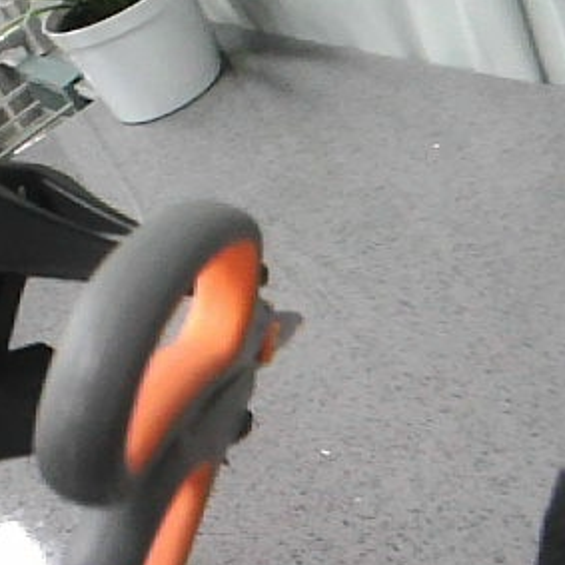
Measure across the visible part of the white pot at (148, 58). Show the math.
Actual size ≈ 14.8 cm
Edge pixels: (84, 74), (207, 28)
Apparent size = √((207 − 84)² + (74 − 28)²) = 131 px
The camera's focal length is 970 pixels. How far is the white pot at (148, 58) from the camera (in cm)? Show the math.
Distance = focal length × actual size ÷ apparent size = 970 × 14.8 ÷ 131 = 109.6 cm
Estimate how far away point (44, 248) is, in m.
0.20
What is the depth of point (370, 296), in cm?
68.6
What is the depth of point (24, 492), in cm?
67.9
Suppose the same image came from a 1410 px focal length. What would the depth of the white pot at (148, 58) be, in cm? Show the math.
Distance = focal length × actual size ÷ apparent size = 1410 × 14.8 ÷ 131 = 159.3 cm
